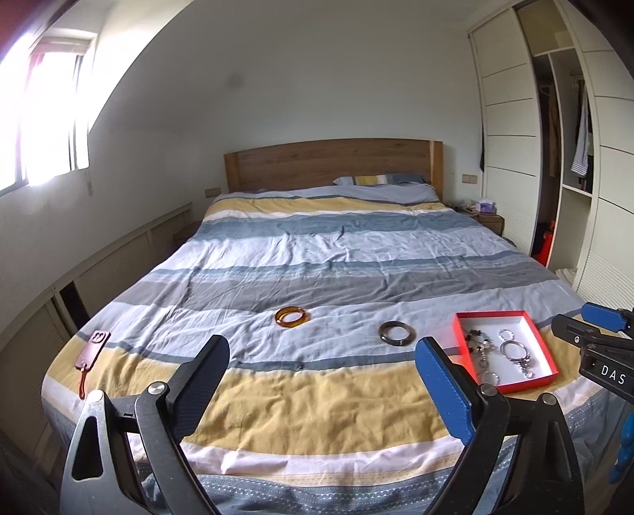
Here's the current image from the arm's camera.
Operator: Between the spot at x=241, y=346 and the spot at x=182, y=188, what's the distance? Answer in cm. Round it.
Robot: 204 cm
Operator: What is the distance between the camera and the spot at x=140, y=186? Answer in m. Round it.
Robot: 1.33 m
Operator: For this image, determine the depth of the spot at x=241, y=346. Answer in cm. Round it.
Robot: 49 cm
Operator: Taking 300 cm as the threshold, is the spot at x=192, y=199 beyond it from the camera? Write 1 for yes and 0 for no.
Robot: 0
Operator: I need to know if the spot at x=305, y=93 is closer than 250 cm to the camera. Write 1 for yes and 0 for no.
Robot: 1
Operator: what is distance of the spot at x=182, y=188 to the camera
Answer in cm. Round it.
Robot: 192 cm
